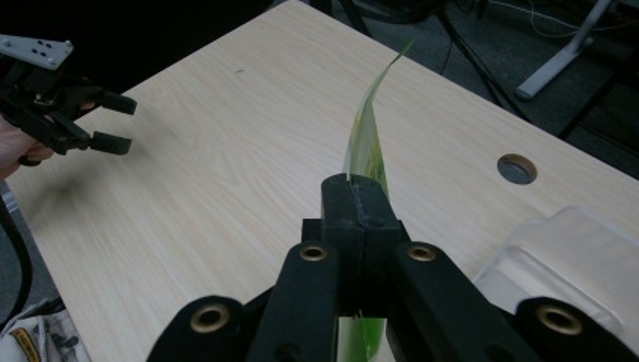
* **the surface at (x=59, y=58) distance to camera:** 35 cm.
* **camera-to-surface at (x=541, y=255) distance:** 36 cm.
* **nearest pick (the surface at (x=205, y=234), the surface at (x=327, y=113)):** The surface at (x=205, y=234).
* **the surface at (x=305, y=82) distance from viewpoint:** 54 cm.
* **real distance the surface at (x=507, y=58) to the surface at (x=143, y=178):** 158 cm.
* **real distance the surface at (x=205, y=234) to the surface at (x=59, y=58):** 25 cm.
